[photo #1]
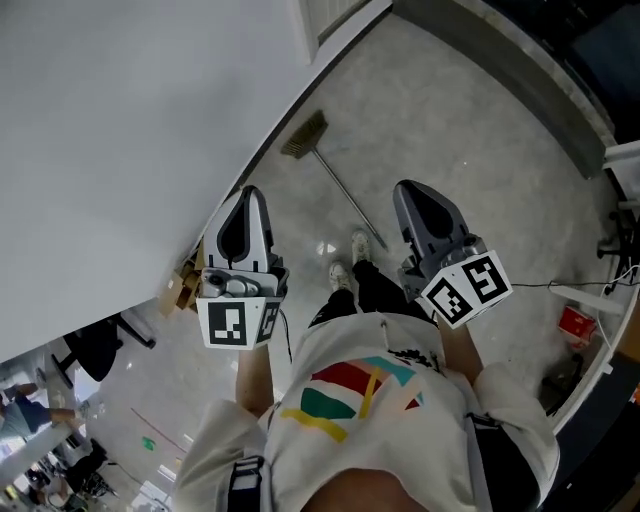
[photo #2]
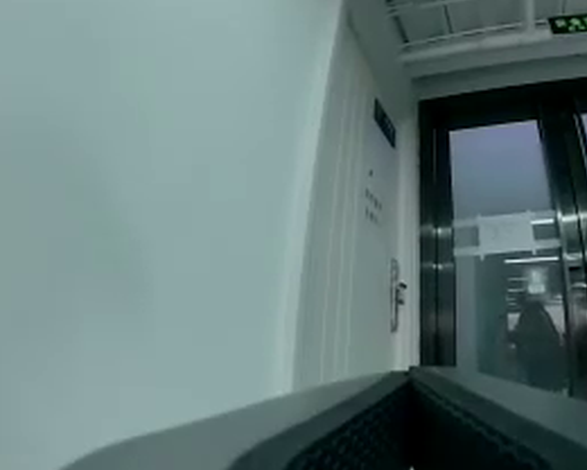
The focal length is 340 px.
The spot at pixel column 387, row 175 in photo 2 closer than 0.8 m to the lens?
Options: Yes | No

No

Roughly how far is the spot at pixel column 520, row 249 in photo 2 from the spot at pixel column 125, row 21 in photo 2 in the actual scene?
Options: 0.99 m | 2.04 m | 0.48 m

2.04 m

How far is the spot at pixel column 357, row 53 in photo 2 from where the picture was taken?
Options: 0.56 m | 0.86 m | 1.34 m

1.34 m

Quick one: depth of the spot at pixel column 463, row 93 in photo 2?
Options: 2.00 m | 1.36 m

2.00 m

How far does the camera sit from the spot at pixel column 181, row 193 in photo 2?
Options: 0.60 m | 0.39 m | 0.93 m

0.60 m

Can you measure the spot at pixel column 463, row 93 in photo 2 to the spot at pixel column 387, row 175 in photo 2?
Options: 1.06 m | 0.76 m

1.06 m

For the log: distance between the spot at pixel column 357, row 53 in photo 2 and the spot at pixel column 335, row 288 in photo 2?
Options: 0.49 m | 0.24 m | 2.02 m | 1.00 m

1.00 m

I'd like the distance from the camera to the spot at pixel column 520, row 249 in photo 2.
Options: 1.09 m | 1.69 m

1.69 m

